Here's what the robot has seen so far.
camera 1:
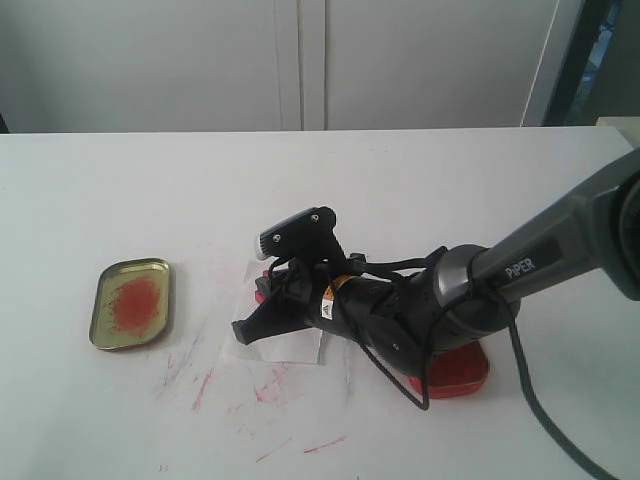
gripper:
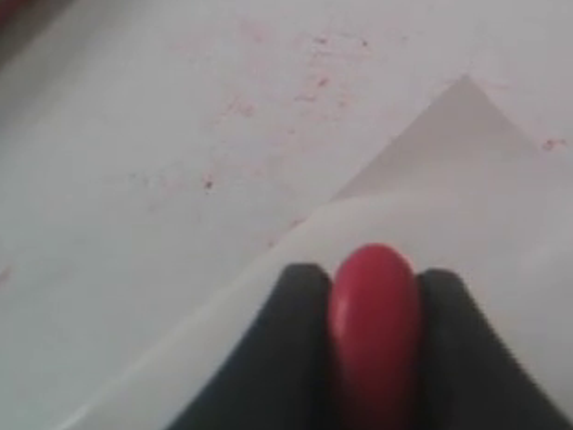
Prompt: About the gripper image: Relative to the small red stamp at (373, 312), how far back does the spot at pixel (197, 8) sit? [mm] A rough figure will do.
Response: roughly 104 millimetres

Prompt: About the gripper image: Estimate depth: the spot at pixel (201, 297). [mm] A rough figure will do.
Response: roughly 166 millimetres

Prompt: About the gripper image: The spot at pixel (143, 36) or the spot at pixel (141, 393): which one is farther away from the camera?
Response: the spot at pixel (143, 36)

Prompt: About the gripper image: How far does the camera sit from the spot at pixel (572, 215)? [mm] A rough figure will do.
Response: roughly 162 millimetres

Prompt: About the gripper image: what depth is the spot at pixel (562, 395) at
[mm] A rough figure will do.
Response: roughly 145 millimetres

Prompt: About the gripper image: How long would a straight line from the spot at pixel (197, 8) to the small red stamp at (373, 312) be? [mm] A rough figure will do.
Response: roughly 122 millimetres

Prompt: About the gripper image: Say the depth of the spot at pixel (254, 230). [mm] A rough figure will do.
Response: roughly 172 millimetres

